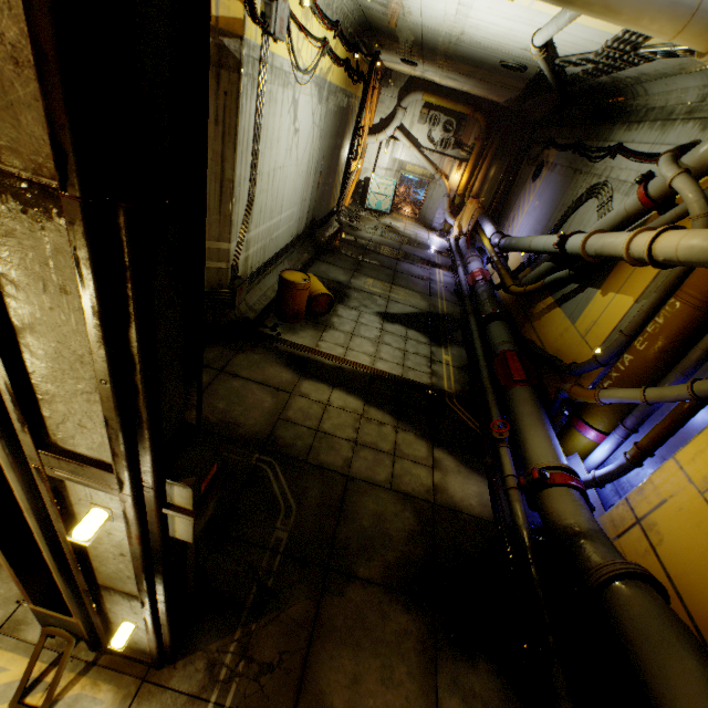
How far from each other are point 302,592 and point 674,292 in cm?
782

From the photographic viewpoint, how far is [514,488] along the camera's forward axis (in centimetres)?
624

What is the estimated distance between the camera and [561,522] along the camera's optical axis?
537 cm

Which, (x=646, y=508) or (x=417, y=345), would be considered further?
(x=417, y=345)

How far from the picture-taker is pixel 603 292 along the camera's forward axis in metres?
8.14

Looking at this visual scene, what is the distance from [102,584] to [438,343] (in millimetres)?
9214

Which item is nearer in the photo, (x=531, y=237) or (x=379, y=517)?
(x=379, y=517)

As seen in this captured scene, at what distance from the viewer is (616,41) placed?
6285 mm

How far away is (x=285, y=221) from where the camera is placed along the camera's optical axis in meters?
10.5

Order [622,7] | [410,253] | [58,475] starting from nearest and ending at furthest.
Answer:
[58,475], [622,7], [410,253]

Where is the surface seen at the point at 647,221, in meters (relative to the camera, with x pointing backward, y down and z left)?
(-7.44, -2.78, -6.17)

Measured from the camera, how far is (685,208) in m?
6.08

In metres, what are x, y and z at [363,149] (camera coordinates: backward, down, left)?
(-21.12, -12.18, -0.56)

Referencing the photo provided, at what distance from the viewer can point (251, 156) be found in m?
7.00

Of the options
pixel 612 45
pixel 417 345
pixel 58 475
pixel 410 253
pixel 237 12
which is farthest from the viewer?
pixel 410 253

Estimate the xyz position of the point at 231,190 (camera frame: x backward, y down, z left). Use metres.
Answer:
(-6.74, -3.11, 2.33)

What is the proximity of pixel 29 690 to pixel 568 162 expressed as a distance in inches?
664

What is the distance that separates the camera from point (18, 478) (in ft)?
6.35

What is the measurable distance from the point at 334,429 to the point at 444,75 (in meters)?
17.6

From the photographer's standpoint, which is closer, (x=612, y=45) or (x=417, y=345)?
(x=612, y=45)

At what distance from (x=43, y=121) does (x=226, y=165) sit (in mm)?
6295

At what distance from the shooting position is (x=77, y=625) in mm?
3086

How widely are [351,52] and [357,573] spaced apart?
14.4 metres
